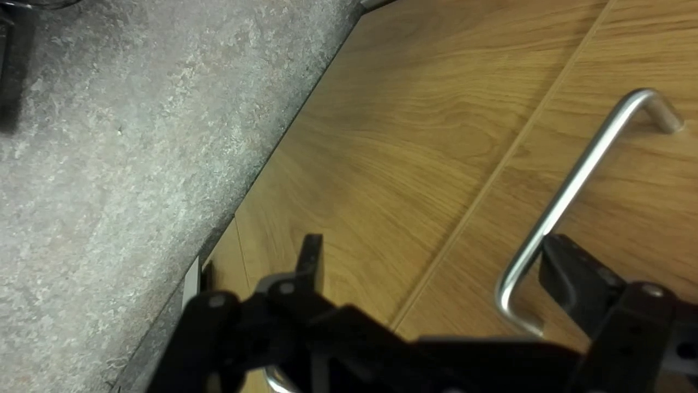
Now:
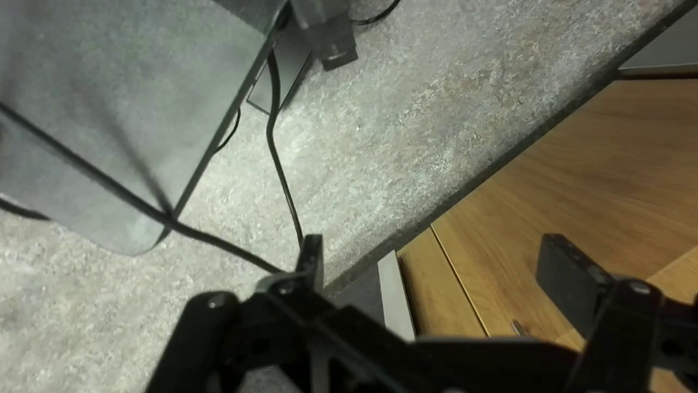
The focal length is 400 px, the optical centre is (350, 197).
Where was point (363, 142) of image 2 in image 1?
[133, 147]
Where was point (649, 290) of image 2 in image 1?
on the gripper
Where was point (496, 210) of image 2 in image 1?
[278, 180]
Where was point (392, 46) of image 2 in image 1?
[122, 27]
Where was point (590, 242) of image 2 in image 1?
[332, 189]
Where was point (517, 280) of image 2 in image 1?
[281, 253]
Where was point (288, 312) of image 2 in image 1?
on the gripper
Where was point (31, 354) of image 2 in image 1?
out of view
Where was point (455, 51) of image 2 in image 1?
[199, 18]
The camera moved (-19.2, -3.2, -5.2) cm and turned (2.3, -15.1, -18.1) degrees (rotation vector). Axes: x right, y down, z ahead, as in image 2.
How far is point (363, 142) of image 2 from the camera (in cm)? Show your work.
Match in image 1: (133, 147)
Lens distortion: small
With the camera's turn undone = (133, 147) rotated by (-2.3, 15.1, 18.1) degrees = (275, 124)
Parallax in x = 275 − 363 = -88 px
Pixels from centre = 275 − 350 = -75 px
Depth = (focal length × move right − pixels from centre × move ahead) ÷ parallax = (400 × (-19.2) − (-75) × (-5.2)) ÷ (-88) = (-7680 − 390) ÷ (-88) = -8070 ÷ (-88) = 91.7 cm
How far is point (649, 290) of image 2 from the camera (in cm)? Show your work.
Match in image 1: it moves with the camera, so can't triangulate
Depth by eye ≈ 11.4 cm
